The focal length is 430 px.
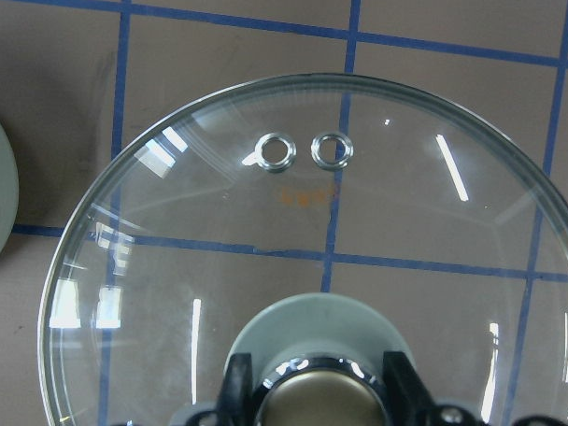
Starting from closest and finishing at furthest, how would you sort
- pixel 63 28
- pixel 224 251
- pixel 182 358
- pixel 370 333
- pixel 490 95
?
pixel 370 333, pixel 182 358, pixel 224 251, pixel 63 28, pixel 490 95

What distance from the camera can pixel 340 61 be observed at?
458mm

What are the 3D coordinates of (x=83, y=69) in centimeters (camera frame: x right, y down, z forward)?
(-20.7, -14.8, 44.6)

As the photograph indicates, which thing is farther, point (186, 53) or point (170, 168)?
point (186, 53)

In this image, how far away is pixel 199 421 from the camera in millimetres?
110

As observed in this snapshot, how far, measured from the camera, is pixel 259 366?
0.155 meters

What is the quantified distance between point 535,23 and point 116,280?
495mm

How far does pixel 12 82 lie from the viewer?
44.4 centimetres

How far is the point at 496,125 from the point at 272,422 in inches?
17.64

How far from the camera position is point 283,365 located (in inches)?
5.43

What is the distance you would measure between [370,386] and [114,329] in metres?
0.143

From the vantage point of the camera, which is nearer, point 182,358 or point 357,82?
point 357,82

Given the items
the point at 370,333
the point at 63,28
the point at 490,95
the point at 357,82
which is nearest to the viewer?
the point at 370,333

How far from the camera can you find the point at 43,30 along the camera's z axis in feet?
1.443

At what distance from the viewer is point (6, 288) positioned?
18.43 inches

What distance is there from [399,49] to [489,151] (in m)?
0.293

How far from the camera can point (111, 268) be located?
0.710ft

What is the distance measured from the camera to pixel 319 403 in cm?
13.1

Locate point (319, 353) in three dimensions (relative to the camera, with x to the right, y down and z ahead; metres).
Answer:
(0.012, 0.047, 0.145)

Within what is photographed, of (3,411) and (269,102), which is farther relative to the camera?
(3,411)

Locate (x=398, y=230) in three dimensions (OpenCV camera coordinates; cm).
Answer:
(12.4, 1.9, 46.7)

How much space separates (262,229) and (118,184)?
9.50 inches

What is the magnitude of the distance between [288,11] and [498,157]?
1.053 ft
